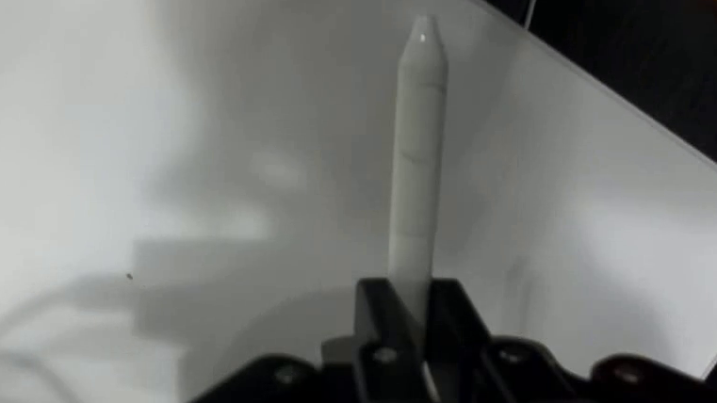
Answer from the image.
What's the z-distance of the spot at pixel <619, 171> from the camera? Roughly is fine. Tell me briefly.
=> 346 mm.
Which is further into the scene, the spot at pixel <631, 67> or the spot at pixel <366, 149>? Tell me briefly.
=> My answer is the spot at pixel <631, 67>.
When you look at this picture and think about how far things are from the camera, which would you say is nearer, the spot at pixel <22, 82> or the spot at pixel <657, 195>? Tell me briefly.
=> The spot at pixel <22, 82>, it seems.
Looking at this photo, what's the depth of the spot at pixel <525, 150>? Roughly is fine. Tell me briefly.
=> Looks like 337 mm.
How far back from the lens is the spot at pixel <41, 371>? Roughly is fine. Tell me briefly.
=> That's 305 mm.
